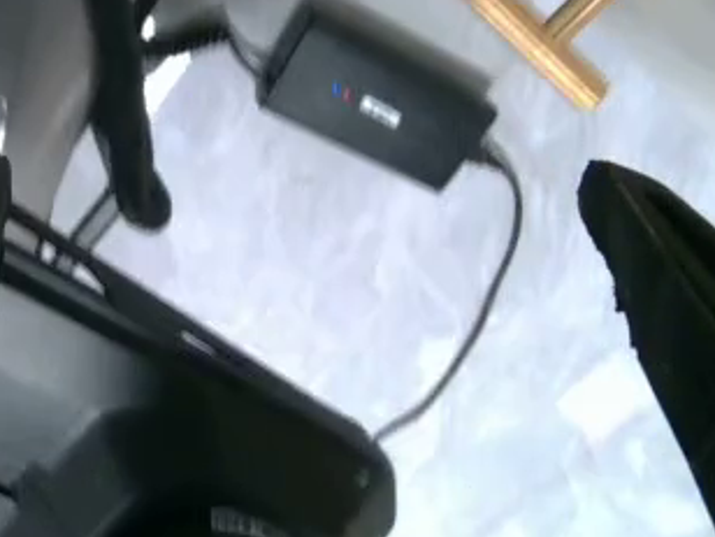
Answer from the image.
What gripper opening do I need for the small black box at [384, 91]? Roughly 11.6 cm.
